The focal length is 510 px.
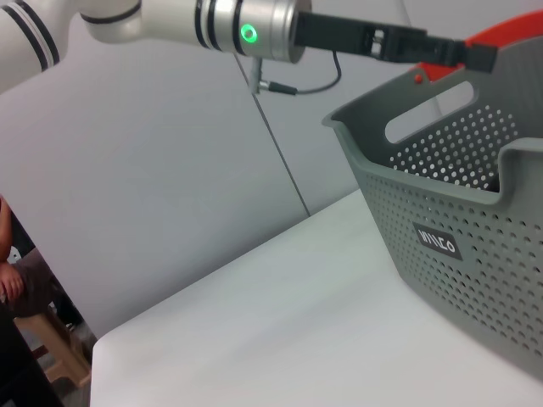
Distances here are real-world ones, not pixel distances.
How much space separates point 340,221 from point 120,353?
35.1 centimetres

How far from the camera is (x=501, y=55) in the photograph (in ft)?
1.75

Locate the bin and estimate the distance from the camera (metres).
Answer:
(458, 203), 0.321 metres

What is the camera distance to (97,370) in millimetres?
663

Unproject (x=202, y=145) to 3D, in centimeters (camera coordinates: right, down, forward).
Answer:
(-11.0, -9.0, 76.0)

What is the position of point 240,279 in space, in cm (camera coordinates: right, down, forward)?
(-5.1, 10.3, 72.4)

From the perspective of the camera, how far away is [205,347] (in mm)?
596

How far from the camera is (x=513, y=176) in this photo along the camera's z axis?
25.7cm

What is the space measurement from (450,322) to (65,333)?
206.9 centimetres

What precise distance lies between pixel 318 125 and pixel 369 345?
41.8 cm

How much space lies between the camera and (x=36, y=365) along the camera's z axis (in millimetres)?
756

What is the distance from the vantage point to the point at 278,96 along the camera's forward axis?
0.77 metres

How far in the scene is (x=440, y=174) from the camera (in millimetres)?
559

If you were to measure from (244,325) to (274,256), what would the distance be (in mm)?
160

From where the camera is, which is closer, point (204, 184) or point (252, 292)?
point (252, 292)

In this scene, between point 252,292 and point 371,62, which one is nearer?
point 252,292

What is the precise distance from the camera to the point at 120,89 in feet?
2.33

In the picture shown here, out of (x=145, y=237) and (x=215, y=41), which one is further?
(x=145, y=237)
